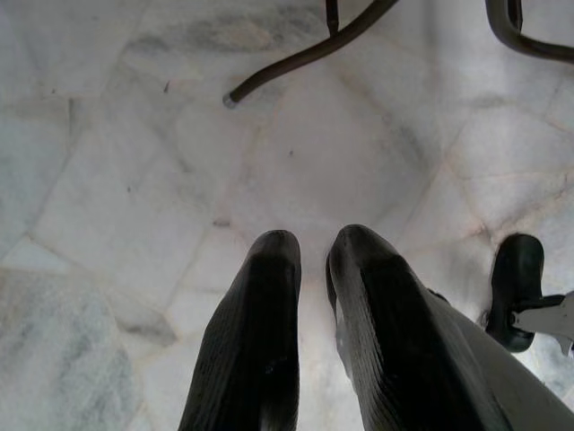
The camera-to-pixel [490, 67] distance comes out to 62 cm.
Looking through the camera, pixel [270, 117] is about 65 cm away.
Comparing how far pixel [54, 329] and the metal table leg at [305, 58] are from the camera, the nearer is the metal table leg at [305, 58].
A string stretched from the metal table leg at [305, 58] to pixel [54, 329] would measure 65 cm.
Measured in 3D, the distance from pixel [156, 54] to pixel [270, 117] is 25 cm.
